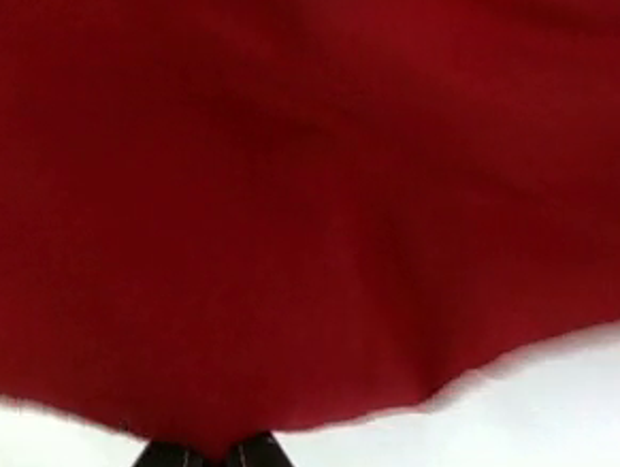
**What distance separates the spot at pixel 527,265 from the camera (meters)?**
approximately 0.251 meters

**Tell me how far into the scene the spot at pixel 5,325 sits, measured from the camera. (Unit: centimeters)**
approximately 21.7 centimeters

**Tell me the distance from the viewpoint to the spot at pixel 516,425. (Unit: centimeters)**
approximately 31.2 centimeters

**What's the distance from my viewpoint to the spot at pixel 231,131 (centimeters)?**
approximately 22.4 centimeters

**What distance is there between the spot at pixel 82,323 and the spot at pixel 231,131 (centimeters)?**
approximately 6.4 centimeters

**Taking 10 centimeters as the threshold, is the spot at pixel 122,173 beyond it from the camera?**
yes

